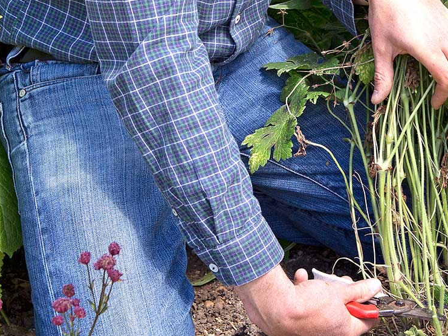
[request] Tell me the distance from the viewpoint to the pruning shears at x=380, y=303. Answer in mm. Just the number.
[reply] 1325
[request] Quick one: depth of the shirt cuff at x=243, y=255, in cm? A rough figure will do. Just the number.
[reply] 125
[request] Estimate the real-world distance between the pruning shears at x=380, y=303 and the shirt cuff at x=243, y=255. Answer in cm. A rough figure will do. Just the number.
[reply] 19
